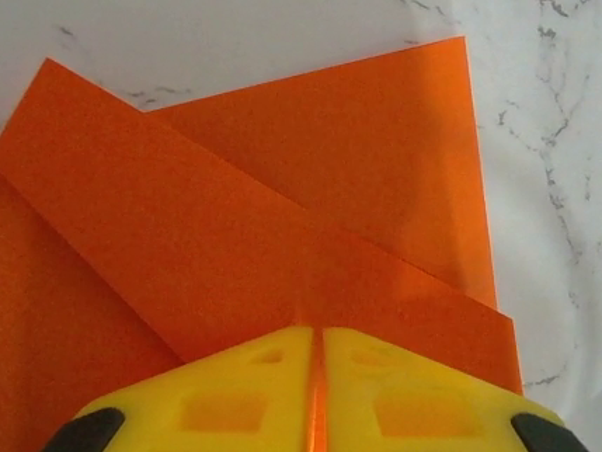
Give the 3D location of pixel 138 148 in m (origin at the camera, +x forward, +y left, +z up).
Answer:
(0.072, 0.021, 0.010)

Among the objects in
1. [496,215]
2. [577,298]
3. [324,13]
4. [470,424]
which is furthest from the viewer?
[577,298]

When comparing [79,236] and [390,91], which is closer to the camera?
[79,236]

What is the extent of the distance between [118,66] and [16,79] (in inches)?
0.48

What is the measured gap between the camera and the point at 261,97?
8.3 cm

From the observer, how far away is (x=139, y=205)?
0.07m

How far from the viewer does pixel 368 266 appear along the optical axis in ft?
0.32

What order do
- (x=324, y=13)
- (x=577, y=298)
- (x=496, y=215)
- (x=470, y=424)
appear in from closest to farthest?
(x=470, y=424) → (x=324, y=13) → (x=496, y=215) → (x=577, y=298)

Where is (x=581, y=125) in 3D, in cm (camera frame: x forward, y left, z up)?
(13.5, -7.1, 2.5)

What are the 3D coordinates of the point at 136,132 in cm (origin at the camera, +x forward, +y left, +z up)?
(7.1, 2.1, 1.2)

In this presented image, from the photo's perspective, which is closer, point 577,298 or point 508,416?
point 508,416

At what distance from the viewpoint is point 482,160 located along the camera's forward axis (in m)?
0.12

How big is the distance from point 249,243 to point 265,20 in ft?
0.11

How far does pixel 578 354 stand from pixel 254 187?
11.5 cm

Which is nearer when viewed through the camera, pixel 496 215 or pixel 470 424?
pixel 470 424

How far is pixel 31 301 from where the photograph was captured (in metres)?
0.07

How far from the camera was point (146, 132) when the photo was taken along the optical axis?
0.07 m

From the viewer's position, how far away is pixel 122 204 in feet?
0.24

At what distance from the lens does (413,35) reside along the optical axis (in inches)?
3.86

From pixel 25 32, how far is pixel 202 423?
5.3 centimetres

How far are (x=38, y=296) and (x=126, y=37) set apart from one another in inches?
1.38

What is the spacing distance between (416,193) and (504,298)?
0.04 meters

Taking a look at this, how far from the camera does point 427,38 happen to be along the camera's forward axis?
0.10 m
